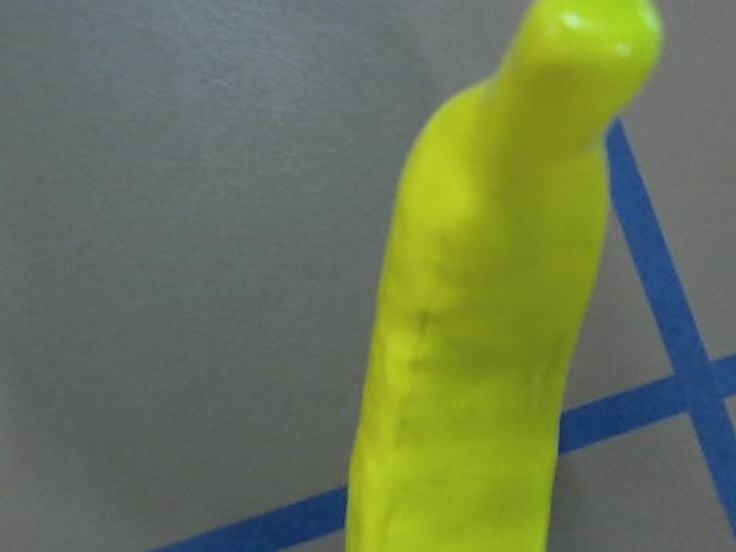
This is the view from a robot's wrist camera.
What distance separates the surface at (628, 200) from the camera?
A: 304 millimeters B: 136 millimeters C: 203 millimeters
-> C
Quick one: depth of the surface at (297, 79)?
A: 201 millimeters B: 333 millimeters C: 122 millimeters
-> A
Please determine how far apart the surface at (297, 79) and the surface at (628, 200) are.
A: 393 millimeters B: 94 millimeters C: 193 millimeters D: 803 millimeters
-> B
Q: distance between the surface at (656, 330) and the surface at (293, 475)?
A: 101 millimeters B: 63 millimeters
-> A
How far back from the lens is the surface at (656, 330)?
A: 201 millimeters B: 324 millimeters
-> A
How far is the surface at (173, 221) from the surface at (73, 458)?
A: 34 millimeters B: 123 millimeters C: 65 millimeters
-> C
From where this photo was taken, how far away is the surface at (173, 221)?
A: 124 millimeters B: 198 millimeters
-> B
